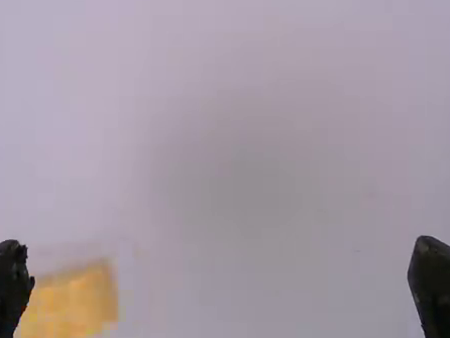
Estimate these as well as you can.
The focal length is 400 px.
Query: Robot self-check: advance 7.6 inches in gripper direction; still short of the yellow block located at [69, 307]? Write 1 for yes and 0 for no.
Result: 0
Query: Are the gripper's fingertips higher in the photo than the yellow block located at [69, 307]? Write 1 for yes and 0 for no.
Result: 1.
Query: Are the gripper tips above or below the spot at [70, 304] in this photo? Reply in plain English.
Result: In the photo, the gripper tips are above the spot at [70, 304].
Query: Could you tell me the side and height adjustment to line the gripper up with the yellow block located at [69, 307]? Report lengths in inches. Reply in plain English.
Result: Slide 3.3 inches left and 4.8 inches down.
